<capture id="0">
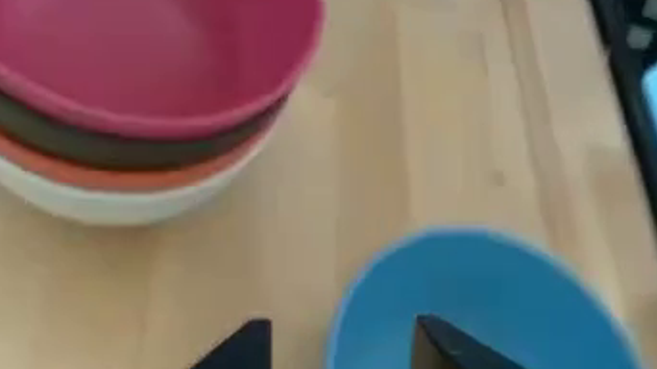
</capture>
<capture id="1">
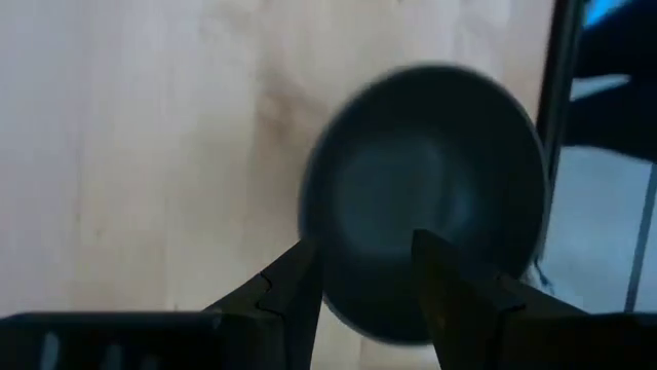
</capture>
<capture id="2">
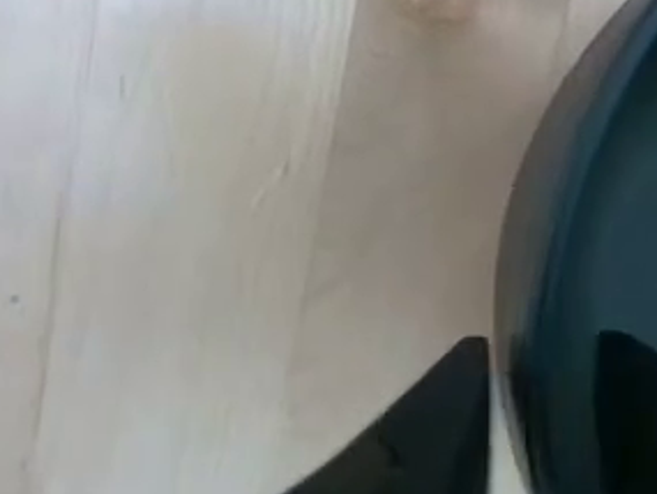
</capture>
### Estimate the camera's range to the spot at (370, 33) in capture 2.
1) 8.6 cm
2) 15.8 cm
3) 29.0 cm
2

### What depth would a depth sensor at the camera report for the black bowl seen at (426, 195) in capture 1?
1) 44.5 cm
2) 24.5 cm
2

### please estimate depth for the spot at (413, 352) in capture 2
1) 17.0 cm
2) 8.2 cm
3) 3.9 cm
1

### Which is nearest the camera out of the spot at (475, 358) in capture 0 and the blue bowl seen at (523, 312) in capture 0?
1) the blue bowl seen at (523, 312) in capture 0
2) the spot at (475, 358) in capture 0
2

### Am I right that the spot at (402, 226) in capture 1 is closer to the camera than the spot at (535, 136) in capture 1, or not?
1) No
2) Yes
1

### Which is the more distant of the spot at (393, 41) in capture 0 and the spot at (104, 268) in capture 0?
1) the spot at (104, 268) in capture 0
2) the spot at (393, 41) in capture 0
2

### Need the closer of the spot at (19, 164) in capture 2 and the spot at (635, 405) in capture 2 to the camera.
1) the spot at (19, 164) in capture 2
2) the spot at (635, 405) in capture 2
2

